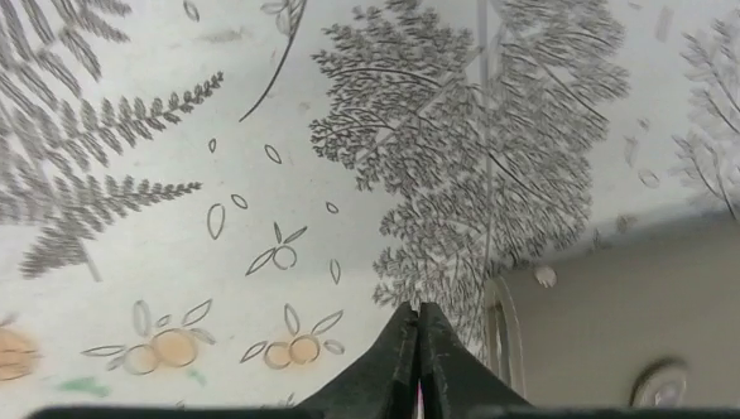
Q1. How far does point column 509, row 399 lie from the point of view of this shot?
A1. About 8.0 cm from the camera.

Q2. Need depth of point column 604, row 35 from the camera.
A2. Its depth is about 14.7 cm.

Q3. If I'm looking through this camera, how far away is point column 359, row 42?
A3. It's roughly 13.8 cm from the lens.

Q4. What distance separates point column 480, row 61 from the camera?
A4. Somewhere near 14.4 cm.

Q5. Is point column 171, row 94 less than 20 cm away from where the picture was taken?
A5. yep

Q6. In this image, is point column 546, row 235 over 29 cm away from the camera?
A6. nope

